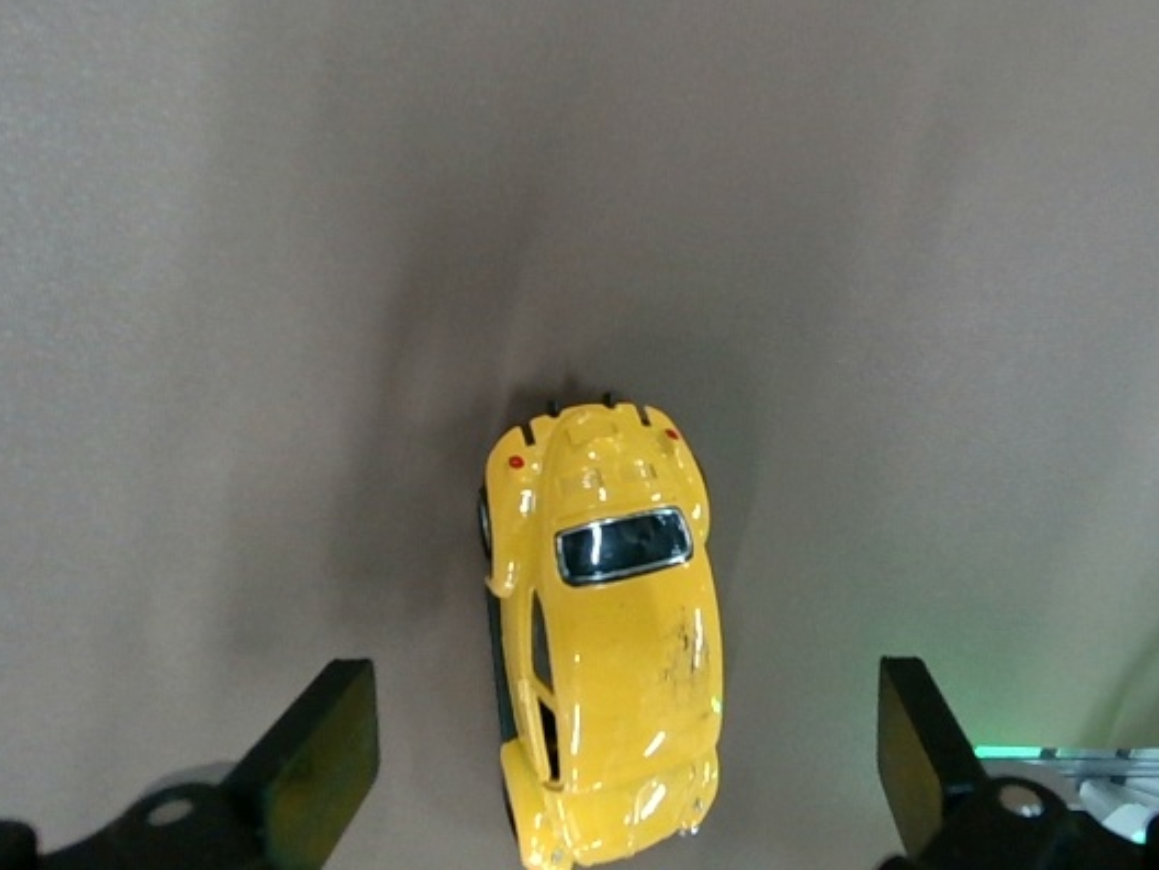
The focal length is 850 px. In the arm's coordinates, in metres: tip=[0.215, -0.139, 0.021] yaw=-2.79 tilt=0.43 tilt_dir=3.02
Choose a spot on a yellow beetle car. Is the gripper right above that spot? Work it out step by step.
Yellow beetle car: pixel (609, 662)
Where the gripper would land: (629, 674)
Gap right in the picture ≈ -0.005 m
Gap up in the picture ≈ 0.006 m
Picture right, in the arm's axes = (cos(yaw), sin(yaw)) = (cos(-2.79), sin(-2.79)) = (-0.939, -0.344)
Picture up, in the arm's axes = (-sin(yaw), cos(yaw)) = (0.344, -0.939)
Move = gap right × picture right + gap up × picture up = -0.005 × (-0.939, -0.344) + 0.006 × (0.344, -0.939) = (0.007, -0.004) m
Target = tip + move = (0.215, -0.139) + (0.007, -0.004) = (0.222, -0.143) m
Distance to move = √(0.007² + (-0.004)²) = 0.008 m
Lined up (within 0.02 m)? 0.008 < 0.02, so yes
